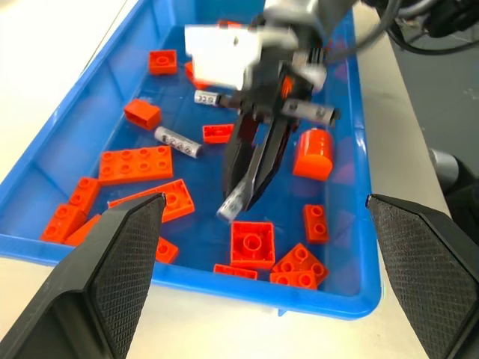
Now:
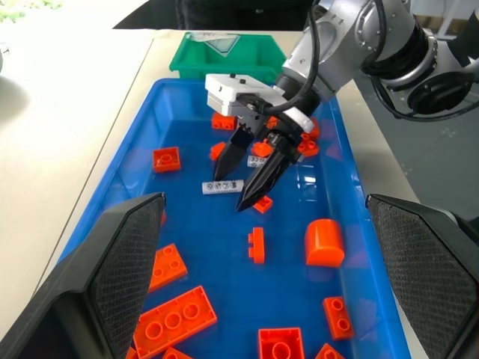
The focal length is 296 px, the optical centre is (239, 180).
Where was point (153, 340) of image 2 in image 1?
hidden
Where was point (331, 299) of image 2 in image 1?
[312, 206]
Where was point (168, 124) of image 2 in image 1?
[168, 28]
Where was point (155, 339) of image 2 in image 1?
hidden
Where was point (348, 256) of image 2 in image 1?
[336, 168]
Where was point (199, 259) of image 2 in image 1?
[185, 158]
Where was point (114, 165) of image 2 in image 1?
[104, 52]
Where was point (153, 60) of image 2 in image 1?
out of view
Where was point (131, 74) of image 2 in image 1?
out of view
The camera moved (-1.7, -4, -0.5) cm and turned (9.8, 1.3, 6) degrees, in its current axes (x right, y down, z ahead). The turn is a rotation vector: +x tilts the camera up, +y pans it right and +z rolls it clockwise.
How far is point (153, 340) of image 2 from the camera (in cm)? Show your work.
Same point in image 1: hidden, so can't triangulate
Estimated depth ≈ 20.4 cm
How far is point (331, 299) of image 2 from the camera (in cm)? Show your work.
Same point in image 1: (312, 206)
Lens distortion: small
Without the rotation = (312, 206) rotated by (-9.8, -1.3, -6) degrees = (312, 250)
Shift in y = 250 − 299 = -49 px
Pixels from centre = 250 − 180 = 70 px
Depth = (focal length × move down − pixels from centre × move ahead) / shift = (296 × (-4) − 70 × (-0.5)) / (-49) = (-1184 − (-35)) / (-49) = -1149 / (-49) = 23.4 cm
